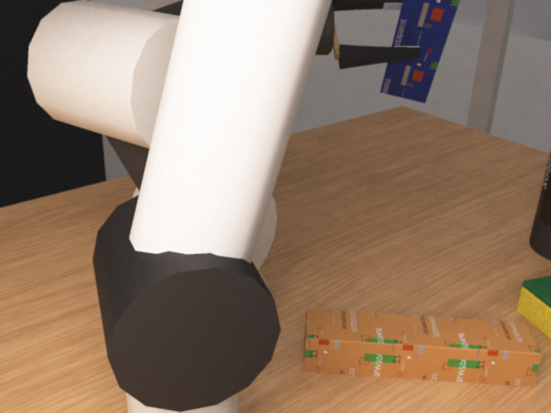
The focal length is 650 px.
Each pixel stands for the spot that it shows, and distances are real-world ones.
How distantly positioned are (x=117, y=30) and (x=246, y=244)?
0.187 m

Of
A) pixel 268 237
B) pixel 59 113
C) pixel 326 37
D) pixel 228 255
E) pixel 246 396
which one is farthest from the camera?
pixel 326 37

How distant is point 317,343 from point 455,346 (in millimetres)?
116

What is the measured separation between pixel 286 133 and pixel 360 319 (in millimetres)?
311

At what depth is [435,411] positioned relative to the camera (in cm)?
52.9

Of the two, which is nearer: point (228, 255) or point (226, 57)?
point (226, 57)

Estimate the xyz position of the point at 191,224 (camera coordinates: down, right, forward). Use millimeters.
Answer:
(8, -40, 304)

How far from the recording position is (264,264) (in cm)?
72.7

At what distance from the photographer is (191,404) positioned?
330mm

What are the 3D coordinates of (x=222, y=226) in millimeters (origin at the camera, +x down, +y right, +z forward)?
(10, -25, 306)

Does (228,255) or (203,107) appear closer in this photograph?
(203,107)

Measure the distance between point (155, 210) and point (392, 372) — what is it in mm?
329

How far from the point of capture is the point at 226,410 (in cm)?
36.7

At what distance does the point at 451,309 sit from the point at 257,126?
1.438ft

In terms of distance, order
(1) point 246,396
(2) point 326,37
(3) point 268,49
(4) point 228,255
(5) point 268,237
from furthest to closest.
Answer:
(2) point 326,37 > (5) point 268,237 > (1) point 246,396 > (4) point 228,255 > (3) point 268,49

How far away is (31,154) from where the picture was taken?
6.560ft

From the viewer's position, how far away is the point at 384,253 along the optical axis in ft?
2.489

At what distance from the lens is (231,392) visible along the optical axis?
13.18 inches

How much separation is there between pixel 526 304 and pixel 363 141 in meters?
0.511

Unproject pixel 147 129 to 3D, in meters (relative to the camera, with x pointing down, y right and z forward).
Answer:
(-0.050, -0.084, 0.426)

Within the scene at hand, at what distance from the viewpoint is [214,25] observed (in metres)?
0.274

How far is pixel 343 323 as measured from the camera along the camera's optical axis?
57.2cm
